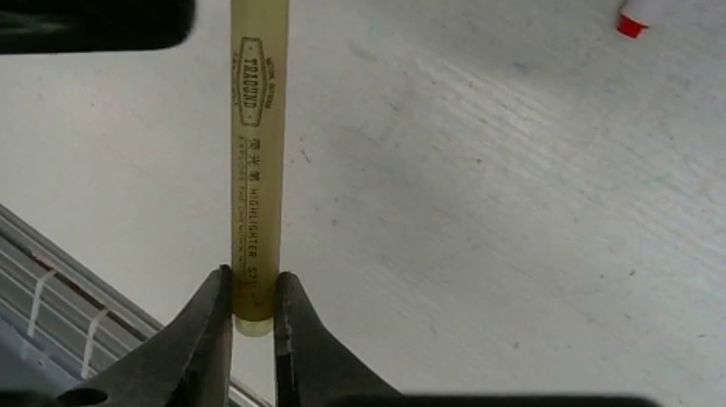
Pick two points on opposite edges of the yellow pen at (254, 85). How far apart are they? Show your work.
Actual size ~ 1.0 cm
Opposite edges: (231, 85), (284, 85)
Size in pixels = 284 - 231 = 53 px
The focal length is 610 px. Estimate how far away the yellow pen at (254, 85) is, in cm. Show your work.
Depth = focal length * actual size / size in pixels = 610 * 1.0 / 53 = 11.5 cm
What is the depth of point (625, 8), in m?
0.189
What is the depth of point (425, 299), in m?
0.277
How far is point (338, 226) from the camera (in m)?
0.280
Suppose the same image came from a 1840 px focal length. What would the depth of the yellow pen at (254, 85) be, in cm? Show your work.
Depth = focal length * actual size / size in pixels = 1840 * 1.0 / 53 = 34.7 cm
